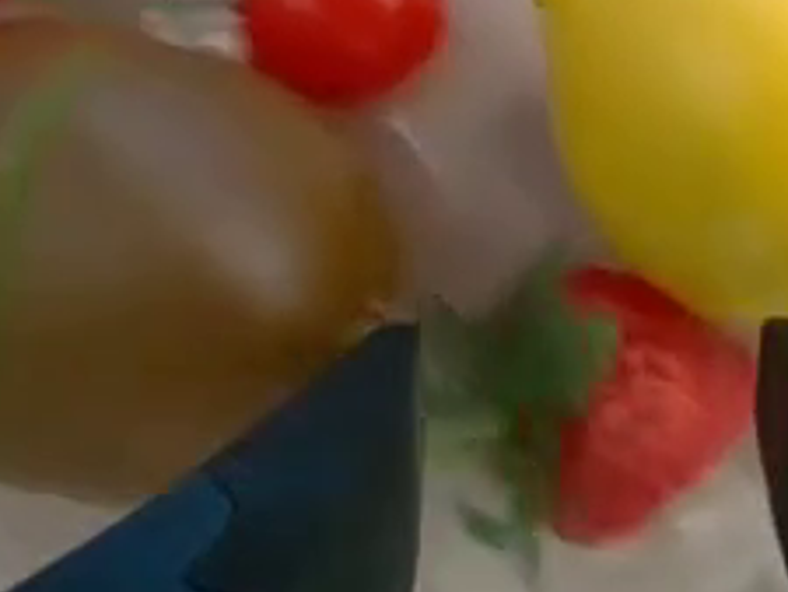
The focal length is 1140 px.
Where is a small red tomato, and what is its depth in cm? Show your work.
Location: (344, 5)
Edge pixels: (239, 7), (446, 7)
Size in pixels = 446 - 239 = 207 px
Physical size ≈ 2.4 cm
Distance = focal length * physical size / size in pixels = 1140 * 2.4 / 207 = 13.2 cm
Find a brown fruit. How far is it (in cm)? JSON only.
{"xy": [85, 253], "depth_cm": 11.1}
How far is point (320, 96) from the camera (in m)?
0.137
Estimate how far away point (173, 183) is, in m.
0.114
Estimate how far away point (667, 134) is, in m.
0.114
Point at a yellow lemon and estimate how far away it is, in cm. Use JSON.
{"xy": [779, 117], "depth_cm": 11.0}
